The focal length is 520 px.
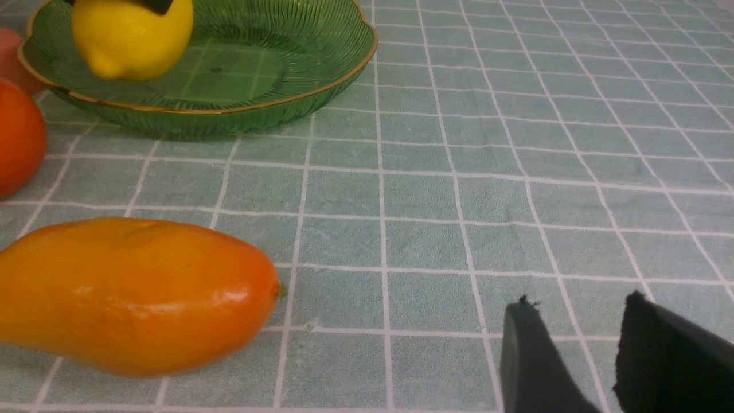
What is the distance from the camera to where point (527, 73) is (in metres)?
0.45

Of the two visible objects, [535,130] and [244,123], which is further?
[535,130]

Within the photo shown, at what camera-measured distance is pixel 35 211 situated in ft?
0.94

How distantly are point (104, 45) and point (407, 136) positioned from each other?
0.20 m

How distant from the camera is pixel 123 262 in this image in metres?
0.20

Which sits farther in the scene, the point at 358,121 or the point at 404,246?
the point at 358,121

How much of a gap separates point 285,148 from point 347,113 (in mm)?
61

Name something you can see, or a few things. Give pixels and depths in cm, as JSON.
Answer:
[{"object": "mango", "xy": [132, 292], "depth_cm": 18.9}]

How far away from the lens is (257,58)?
42.9 centimetres

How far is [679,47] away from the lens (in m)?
0.52

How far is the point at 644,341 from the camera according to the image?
0.316 feet

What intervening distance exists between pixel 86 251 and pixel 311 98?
0.579ft

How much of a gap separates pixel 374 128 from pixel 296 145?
5.9cm

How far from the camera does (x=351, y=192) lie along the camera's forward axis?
319 millimetres

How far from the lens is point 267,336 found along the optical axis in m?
0.24

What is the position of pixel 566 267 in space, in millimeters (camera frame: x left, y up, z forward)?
(-104, -28, 288)

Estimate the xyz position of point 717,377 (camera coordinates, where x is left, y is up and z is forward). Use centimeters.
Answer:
(-5.3, -2.5, 8.2)

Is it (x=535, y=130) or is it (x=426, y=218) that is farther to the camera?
(x=535, y=130)
